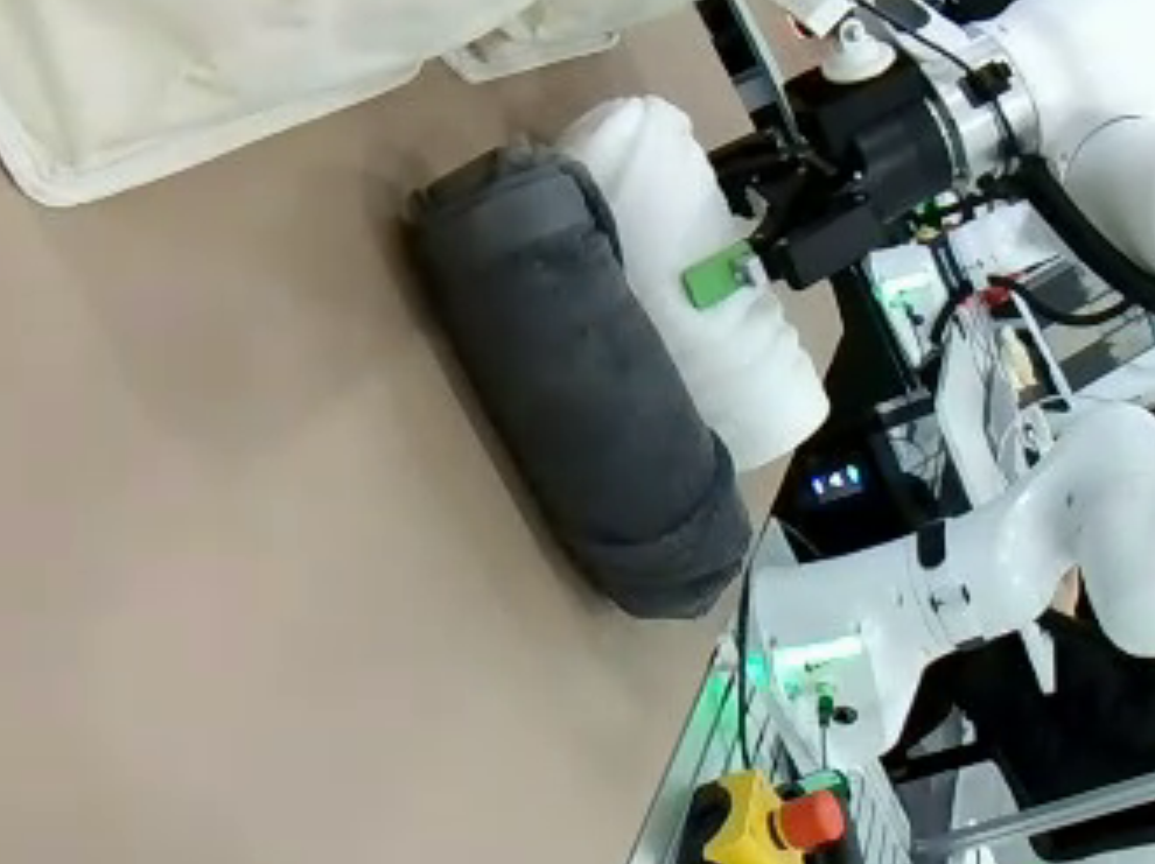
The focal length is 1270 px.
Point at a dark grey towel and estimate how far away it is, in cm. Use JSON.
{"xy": [516, 246], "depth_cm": 47.5}
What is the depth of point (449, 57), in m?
0.593
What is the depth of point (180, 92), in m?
0.317
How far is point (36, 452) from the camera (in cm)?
30.6
